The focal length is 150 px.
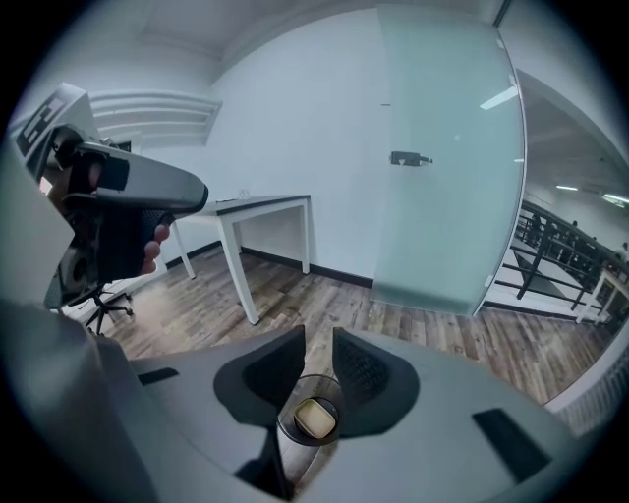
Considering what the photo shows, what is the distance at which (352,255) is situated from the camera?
1.345m

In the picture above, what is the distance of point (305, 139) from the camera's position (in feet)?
3.642

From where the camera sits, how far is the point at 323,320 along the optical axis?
3.457 ft

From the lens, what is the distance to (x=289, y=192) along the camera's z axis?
1.393m

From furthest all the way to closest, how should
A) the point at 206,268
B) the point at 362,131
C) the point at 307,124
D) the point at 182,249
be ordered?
the point at 206,268, the point at 182,249, the point at 307,124, the point at 362,131

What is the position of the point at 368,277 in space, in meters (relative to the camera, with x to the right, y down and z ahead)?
(0.486, 0.235, 1.351)

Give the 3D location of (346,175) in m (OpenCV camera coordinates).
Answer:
(0.237, -0.610, 1.090)

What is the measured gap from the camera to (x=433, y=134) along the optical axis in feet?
2.074

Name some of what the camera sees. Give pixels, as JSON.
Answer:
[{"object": "pale yellow container", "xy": [315, 418]}, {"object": "round black trash bin", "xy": [286, 421]}]

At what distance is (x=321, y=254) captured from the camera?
1.503m

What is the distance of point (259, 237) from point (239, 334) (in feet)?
4.024

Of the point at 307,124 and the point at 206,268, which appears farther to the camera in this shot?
the point at 206,268

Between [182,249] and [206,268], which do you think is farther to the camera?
[206,268]

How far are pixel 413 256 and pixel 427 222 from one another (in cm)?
26.3

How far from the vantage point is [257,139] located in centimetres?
130.7

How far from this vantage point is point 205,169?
185.4 cm

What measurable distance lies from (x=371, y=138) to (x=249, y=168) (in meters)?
1.332

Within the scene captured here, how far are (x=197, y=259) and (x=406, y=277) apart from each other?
2.678 m
